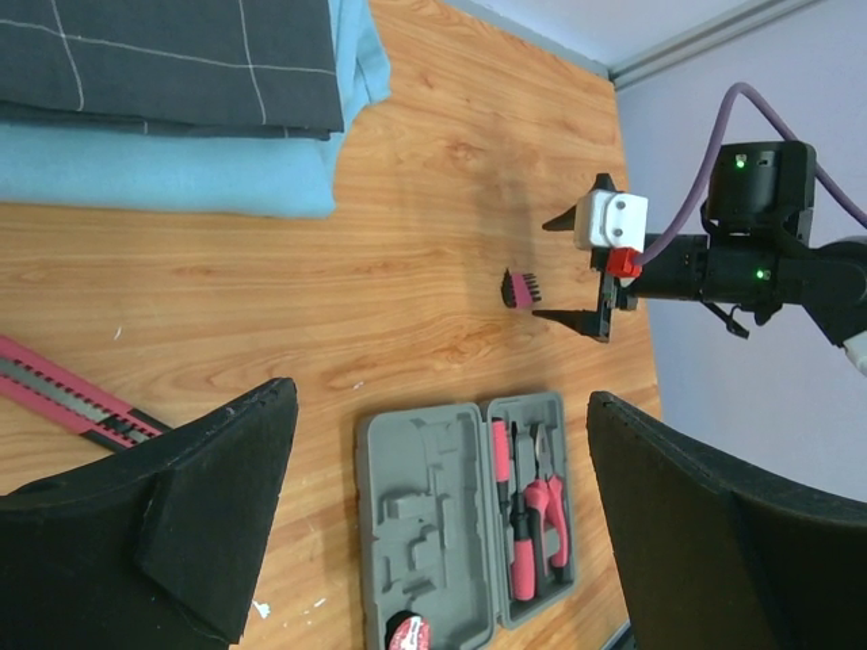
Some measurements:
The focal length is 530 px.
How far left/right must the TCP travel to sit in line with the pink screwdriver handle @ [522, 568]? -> I need to move sideways to line up with the pink screwdriver handle @ [522, 568], and the move is 2.9 inches right.
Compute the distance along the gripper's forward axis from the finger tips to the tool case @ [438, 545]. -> The forward offset of the tool case from the gripper's fingertips along the approach axis is 2.2 inches.
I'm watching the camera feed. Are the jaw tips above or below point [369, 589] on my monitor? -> In the photo, the jaw tips are above point [369, 589].
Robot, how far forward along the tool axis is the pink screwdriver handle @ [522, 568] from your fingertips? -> The forward distance from the fingertips along the gripper's axis to the pink screwdriver handle @ [522, 568] is 2.4 inches.
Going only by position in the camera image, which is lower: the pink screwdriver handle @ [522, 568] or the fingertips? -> In the camera image, the pink screwdriver handle @ [522, 568] appears lower than the fingertips.
